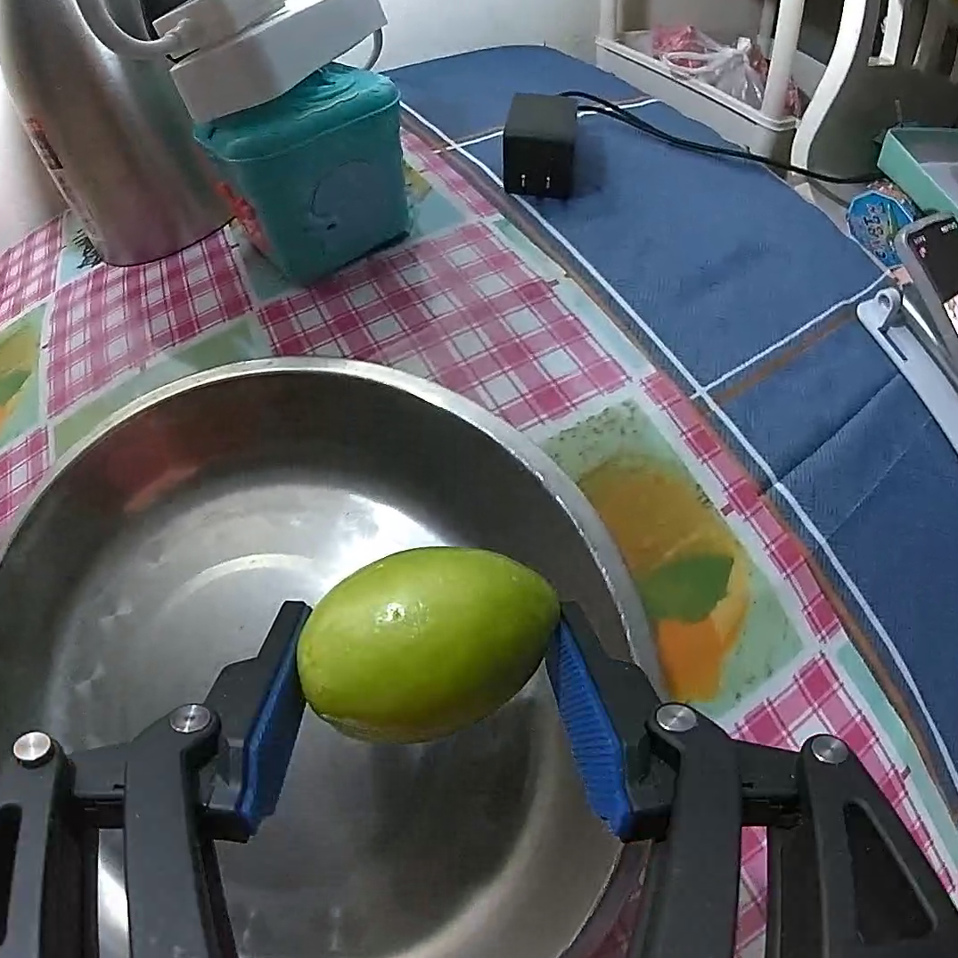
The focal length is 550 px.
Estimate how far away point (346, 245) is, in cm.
24.0
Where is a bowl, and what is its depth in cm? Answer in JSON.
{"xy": [451, 873], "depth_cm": 13.0}
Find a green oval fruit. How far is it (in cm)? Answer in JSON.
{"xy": [426, 640], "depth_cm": 9.3}
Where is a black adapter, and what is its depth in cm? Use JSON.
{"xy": [540, 133], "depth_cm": 23.4}
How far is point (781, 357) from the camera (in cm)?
20.2
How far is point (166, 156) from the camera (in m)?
0.238
